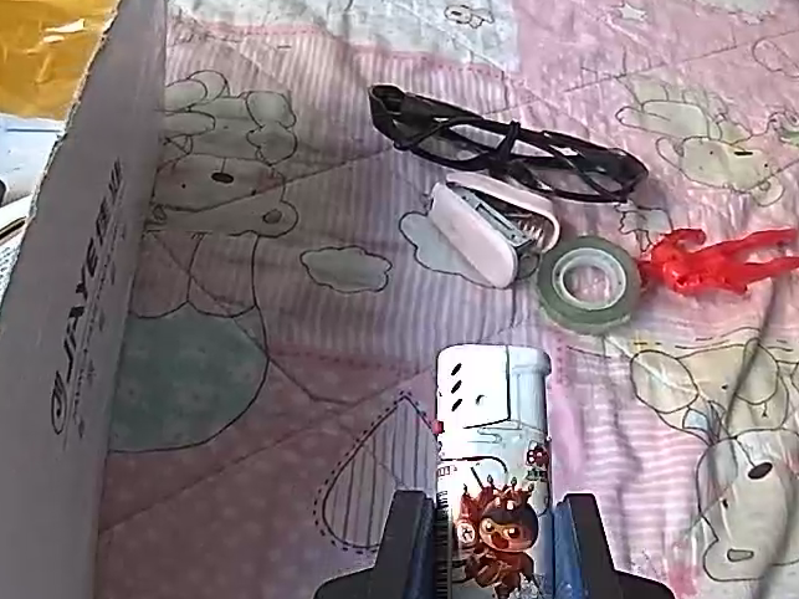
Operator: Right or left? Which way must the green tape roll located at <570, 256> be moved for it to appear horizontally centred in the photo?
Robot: left
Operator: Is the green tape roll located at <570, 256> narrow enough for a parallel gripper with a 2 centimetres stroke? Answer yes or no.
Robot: no
